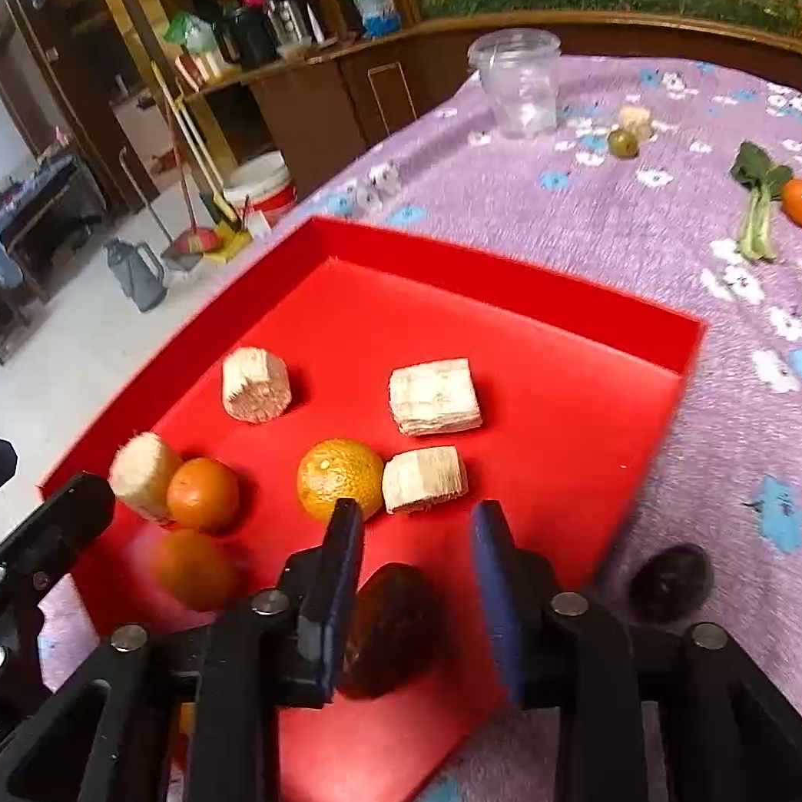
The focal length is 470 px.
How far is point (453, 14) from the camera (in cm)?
102.1
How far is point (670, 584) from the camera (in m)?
0.115
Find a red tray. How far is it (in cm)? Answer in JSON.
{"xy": [580, 371], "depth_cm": 19.3}
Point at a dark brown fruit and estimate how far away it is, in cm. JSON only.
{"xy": [396, 614], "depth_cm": 12.9}
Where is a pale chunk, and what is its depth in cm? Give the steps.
Pixel: (418, 478)
Edge pixels: (382, 487), (464, 470)
Apparent size = √((464 − 382)² + (487 − 470)²) = 84 px
Physical size ≈ 2.8 cm
Distance from the camera = focal length × physical size ÷ apparent size = 470 × 2.8 ÷ 84 = 15.7 cm
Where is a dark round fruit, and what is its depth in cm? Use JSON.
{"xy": [674, 583], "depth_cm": 11.5}
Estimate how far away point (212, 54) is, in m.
1.292
